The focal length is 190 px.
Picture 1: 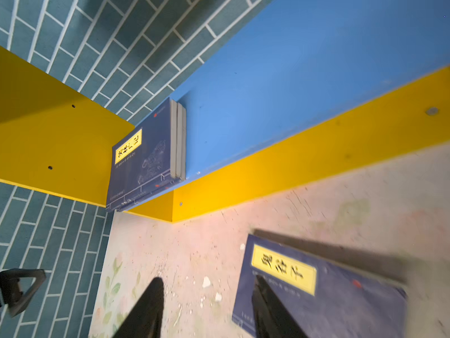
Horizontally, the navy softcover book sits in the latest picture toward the right.
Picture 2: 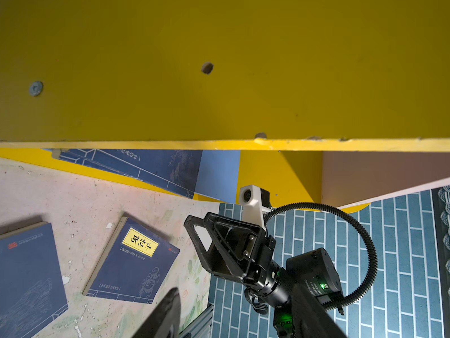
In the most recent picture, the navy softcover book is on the left.
